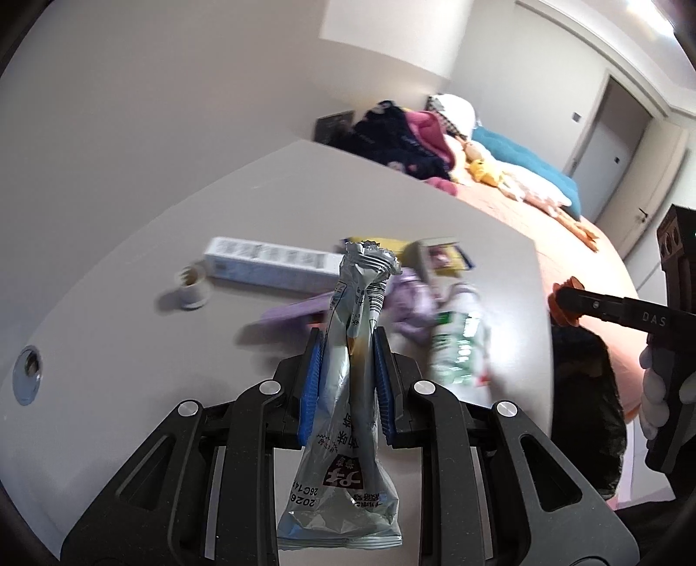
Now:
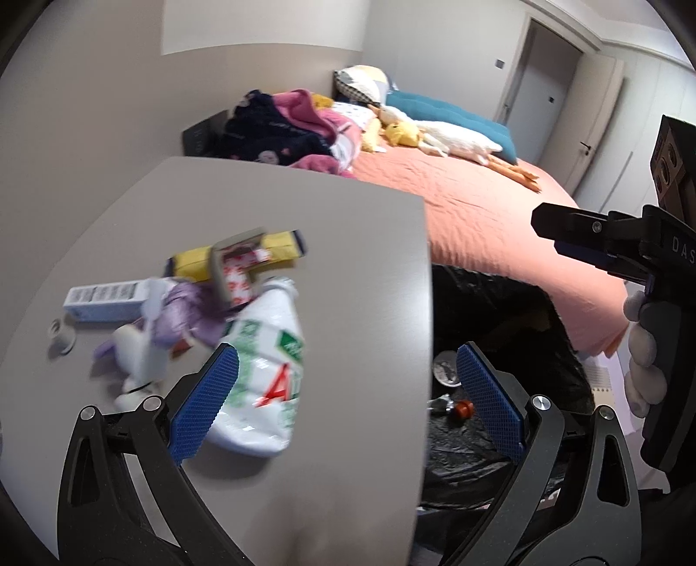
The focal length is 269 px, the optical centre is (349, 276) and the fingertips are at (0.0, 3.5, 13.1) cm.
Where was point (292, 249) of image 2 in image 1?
[459, 262]
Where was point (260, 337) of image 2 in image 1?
[477, 330]
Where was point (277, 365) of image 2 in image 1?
[482, 355]
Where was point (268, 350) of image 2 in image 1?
[481, 342]
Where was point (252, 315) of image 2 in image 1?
[466, 311]
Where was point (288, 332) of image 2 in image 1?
[486, 331]
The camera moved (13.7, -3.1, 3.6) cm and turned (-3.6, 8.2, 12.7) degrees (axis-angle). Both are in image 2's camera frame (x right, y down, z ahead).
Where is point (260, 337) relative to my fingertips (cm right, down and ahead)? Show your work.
In image 1: (477, 330)
Lens distortion: too large to triangulate
Depth by eye: about 17.2 cm
Right of the camera: about -6.0 cm
Down from the camera: about 4.1 cm
Offset = (right, down, depth) - fingertips = (-6.0, 4.1, 17.2) - (0.0, 3.5, 13.1) = (-6.0, 0.6, 4.1) cm
Between the fingers? no
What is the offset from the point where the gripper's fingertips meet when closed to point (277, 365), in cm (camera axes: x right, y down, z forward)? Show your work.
In image 1: (482, 355)
Lens distortion: too large to triangulate
Depth by eye: about 16.9 cm
Right of the camera: about -4.8 cm
Down from the camera: about 5.9 cm
Offset = (right, down, depth) - fingertips = (-4.8, 5.9, 16.9) - (0.0, 3.5, 13.1) = (-4.8, 2.4, 3.8) cm
Between the fingers? no
